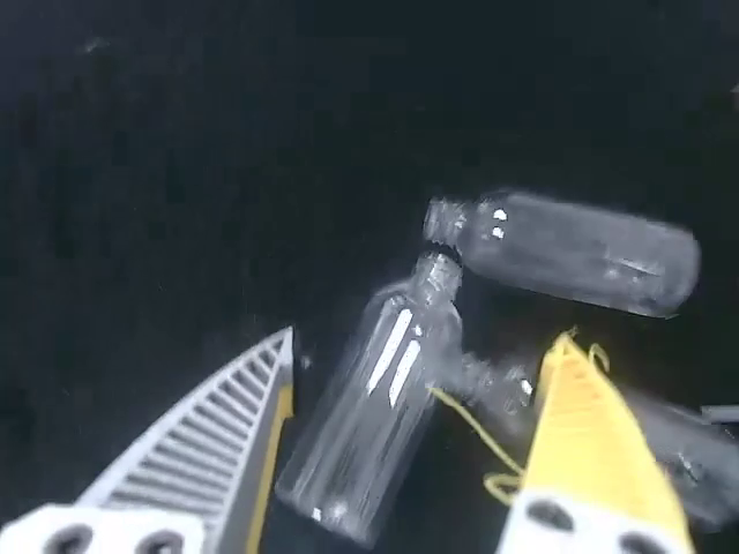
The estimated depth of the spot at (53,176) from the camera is 9.3 inches.
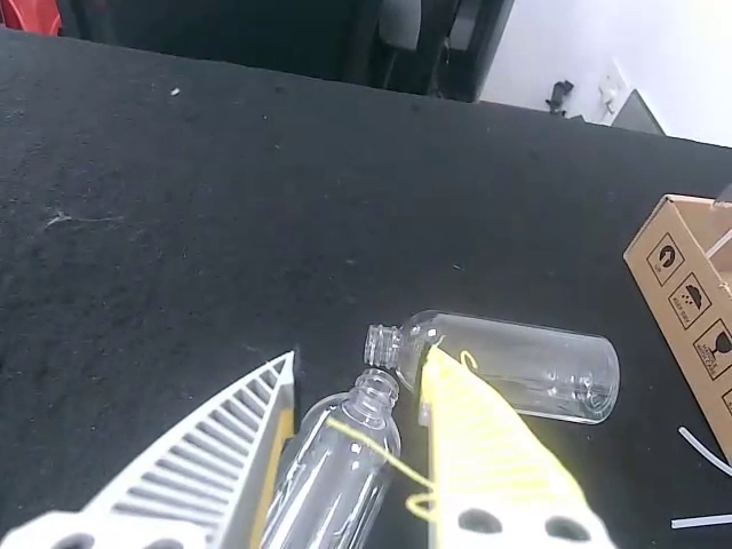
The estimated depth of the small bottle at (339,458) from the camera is 8.3 inches.
